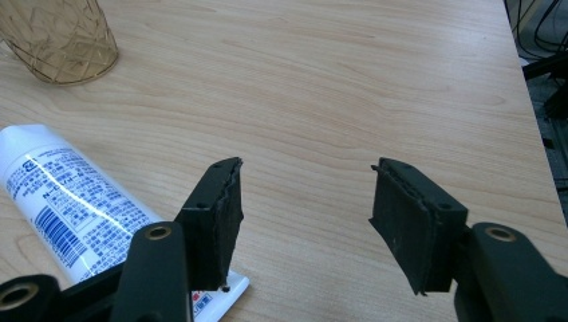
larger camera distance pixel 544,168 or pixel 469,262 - pixel 544,168
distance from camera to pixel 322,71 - 0.256m
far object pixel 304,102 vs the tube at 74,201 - pixel 304,102
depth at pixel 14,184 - 0.143m
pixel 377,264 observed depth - 0.154m
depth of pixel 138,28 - 0.297m
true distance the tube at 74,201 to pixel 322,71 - 0.204m
